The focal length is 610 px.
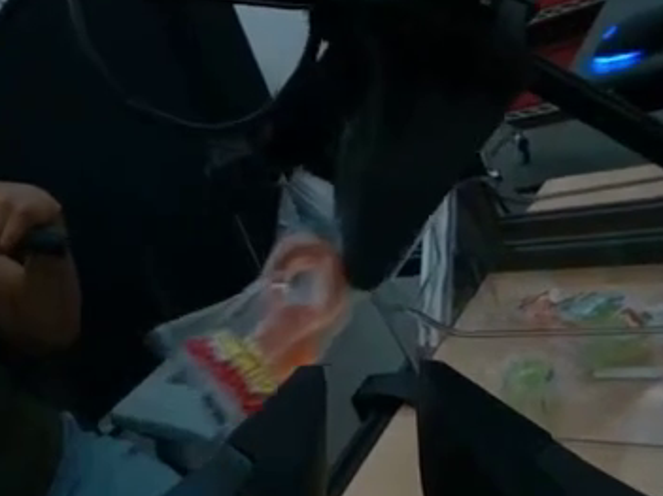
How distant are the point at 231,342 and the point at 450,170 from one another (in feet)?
0.27

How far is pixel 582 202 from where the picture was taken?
58.4 cm

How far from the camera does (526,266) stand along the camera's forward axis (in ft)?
1.75

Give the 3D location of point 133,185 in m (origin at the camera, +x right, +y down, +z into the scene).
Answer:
(-0.722, -0.224, 2.205)

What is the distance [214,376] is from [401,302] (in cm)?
37.3

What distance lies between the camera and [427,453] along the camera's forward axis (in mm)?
92

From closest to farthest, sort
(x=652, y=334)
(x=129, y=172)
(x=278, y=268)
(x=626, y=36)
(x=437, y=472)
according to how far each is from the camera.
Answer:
(x=437, y=472)
(x=278, y=268)
(x=652, y=334)
(x=626, y=36)
(x=129, y=172)

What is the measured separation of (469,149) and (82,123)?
2.10 m

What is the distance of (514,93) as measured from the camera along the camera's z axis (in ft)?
0.61

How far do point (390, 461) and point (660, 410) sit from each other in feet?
0.52

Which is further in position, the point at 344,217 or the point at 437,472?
the point at 344,217

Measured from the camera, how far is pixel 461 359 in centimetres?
45.7

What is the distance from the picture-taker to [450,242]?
50.9 centimetres

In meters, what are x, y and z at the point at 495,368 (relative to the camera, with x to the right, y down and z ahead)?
(0.114, 0.085, 0.431)

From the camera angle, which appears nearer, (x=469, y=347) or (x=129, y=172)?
(x=469, y=347)

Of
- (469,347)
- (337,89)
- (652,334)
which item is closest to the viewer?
(337,89)

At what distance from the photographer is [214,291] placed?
8.230 ft

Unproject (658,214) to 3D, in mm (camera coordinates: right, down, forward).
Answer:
(249, -25, 483)

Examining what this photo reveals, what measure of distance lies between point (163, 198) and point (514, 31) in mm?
2239

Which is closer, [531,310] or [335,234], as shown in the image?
[335,234]

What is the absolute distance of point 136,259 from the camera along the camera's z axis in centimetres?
221.3

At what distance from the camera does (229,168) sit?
25.29 inches
